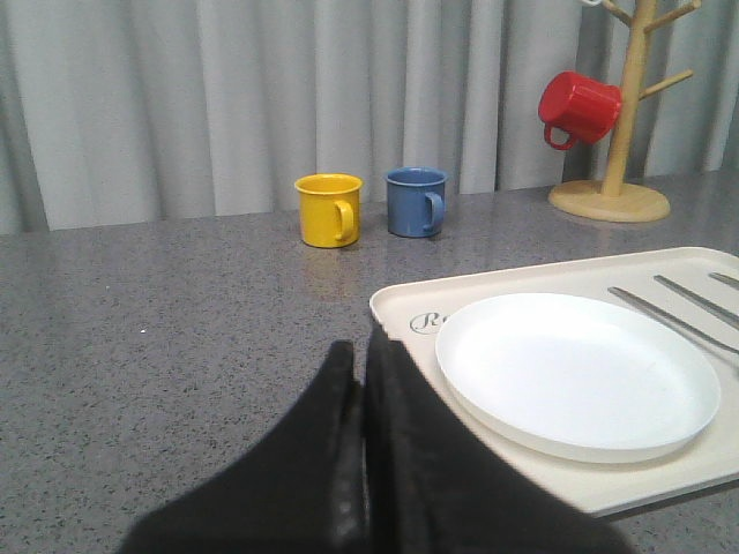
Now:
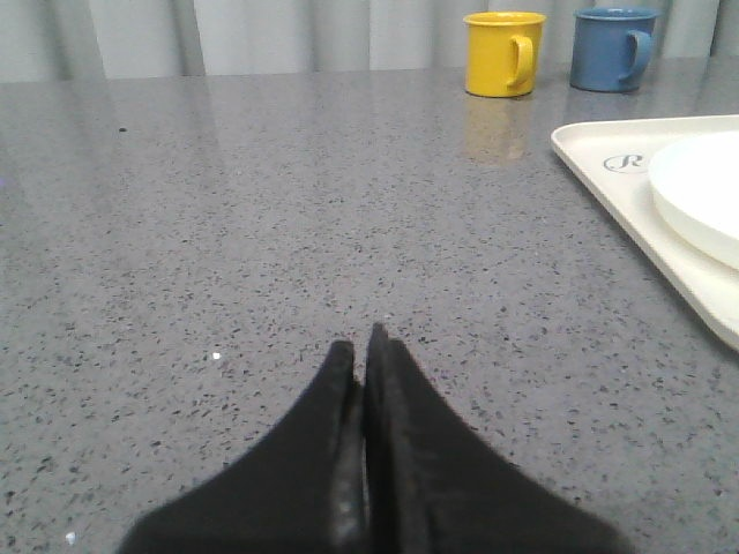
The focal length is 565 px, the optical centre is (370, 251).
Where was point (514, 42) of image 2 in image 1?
[337, 207]
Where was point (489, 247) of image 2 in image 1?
hidden
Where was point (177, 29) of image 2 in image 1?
[16, 189]
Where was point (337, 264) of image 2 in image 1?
[194, 468]
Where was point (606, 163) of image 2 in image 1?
[412, 323]
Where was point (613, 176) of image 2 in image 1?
[416, 338]
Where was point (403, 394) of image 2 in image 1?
on the gripper
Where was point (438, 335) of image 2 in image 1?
hidden
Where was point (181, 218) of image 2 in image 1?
[42, 430]
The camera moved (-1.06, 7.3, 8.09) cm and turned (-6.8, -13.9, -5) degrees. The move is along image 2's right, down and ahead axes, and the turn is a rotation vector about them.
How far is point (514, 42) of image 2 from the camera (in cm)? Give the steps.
Match in image 1: (337, 207)
Lens distortion: small
Corrected for the turn = (337, 207) rotated by (6.8, 13.9, 5) degrees = (483, 140)
Shift in y = 140 - 42 = 98 px
Pixels from centre = 140 - 251 = -111 px
Depth = (focal length * move down - pixels from centre * move ahead) / shift = (565 * 7.3 - (-111) * 8.09) / 98 = (4124.5 - (-897.99)) / 98 = 5022.49 / 98 = 51.2 cm
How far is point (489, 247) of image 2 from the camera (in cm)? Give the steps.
Match in image 1: hidden, so can't triangulate
Depth by eye ≈ 28.9 cm
